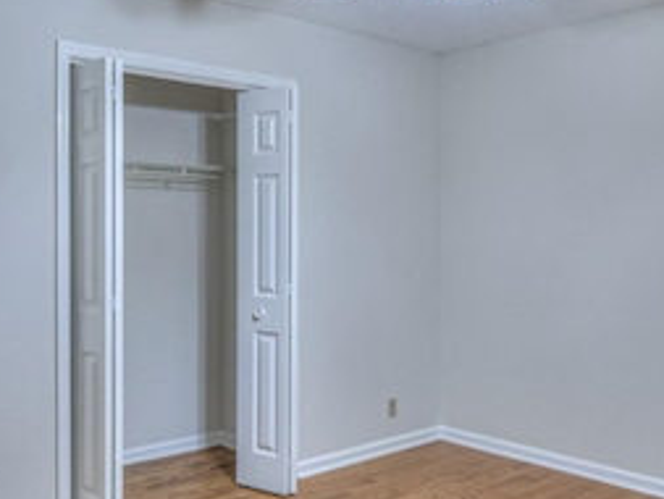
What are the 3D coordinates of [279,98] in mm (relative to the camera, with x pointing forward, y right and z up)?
(3793, -284, 766)

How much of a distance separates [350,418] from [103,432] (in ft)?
5.54

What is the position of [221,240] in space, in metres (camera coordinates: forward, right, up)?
(4.73, -0.72, 0.06)

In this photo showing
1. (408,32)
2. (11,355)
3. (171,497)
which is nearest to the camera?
(11,355)

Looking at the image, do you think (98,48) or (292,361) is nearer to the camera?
(98,48)

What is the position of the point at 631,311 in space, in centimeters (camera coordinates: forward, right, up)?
(412, 154, -32)

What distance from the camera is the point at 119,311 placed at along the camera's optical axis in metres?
3.14

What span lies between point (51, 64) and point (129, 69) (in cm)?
39

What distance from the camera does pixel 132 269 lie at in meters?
4.31

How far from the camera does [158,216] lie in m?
4.42

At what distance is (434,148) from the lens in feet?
16.1

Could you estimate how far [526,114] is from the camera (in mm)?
4537

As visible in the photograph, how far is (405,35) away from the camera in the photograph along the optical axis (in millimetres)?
4458

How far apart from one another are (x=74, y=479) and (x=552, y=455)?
267 centimetres

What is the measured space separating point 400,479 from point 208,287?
63.8 inches

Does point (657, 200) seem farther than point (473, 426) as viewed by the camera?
No

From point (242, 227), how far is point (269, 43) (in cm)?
98

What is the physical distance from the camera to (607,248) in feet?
13.8

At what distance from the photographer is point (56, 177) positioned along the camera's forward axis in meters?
3.07

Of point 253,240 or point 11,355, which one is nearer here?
point 11,355

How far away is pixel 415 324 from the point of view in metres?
4.79

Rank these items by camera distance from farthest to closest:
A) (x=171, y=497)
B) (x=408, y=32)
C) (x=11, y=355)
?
(x=408, y=32) > (x=171, y=497) > (x=11, y=355)

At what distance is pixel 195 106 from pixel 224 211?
2.23ft
